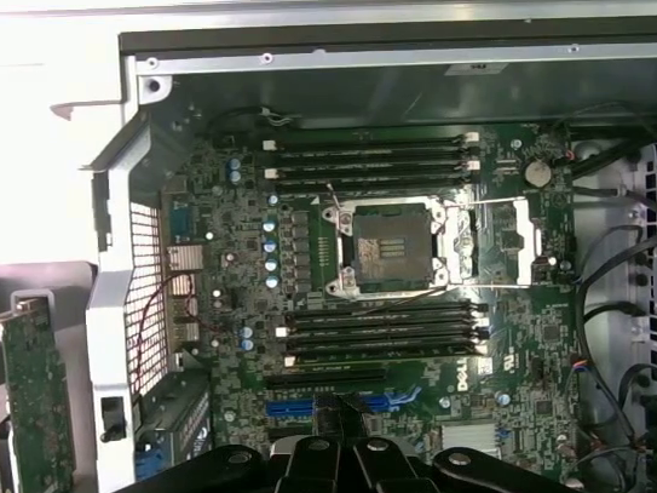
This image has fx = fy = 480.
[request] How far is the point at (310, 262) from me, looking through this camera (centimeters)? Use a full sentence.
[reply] From where the picture was taken, the point at (310, 262) is about 35.8 centimeters away.
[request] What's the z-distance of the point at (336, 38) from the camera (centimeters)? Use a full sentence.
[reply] The point at (336, 38) has a depth from the camera of 21.1 centimeters.
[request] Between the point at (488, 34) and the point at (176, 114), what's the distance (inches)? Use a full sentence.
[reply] The Euclidean distance from the point at (488, 34) to the point at (176, 114) measures 6.1 inches.
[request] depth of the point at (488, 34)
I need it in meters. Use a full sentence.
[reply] The range from the camera to the point at (488, 34) is 0.214 meters.
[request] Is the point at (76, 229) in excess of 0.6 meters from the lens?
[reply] no
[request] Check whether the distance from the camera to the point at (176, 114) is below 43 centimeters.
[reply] yes
